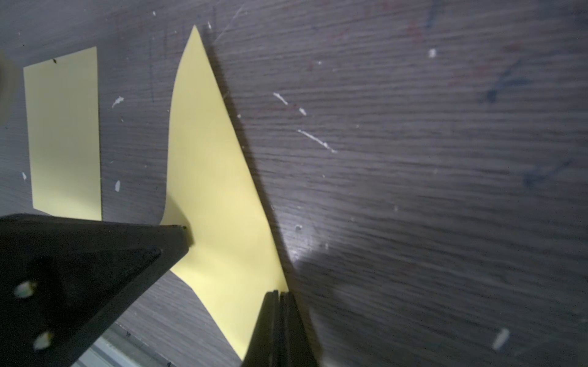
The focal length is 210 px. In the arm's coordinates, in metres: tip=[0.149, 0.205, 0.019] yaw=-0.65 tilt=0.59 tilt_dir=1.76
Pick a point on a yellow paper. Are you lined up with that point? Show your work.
Yellow paper: at (60, 82)
Where the gripper would land: (295, 290)
Gap right in the picture ~ -0.233 m
Gap up in the picture ~ 0.130 m
Picture right, in the arm's axes = (cos(yaw), sin(yaw)) = (cos(-0.65), sin(-0.65)) = (0.796, -0.605)
Picture up, in the arm's axes = (-sin(yaw), cos(yaw)) = (0.605, 0.796)
Move = gap right * picture right + gap up * picture up = -0.233 * (0.796, -0.605) + 0.130 * (0.605, 0.796) = (-0.107, 0.244) m
New position = tip + move = (0.149, 0.205) + (-0.107, 0.244) = (0.042, 0.449) m
Distance to move = sqrt((-0.107)**2 + 0.244**2) = 0.266 m
Lined up (within 0.02 m)? 0.266 >= 0.02, so no
